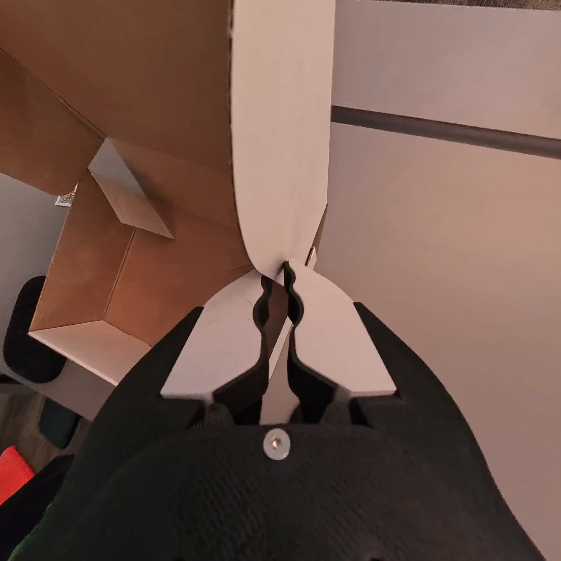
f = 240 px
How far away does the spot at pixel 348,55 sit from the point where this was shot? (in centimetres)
34cm
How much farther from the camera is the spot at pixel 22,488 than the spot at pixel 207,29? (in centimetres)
58cm
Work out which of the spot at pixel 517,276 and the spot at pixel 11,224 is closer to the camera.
the spot at pixel 517,276
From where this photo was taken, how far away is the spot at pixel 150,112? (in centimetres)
20cm
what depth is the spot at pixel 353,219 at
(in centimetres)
33cm
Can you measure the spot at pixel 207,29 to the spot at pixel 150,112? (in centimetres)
11cm
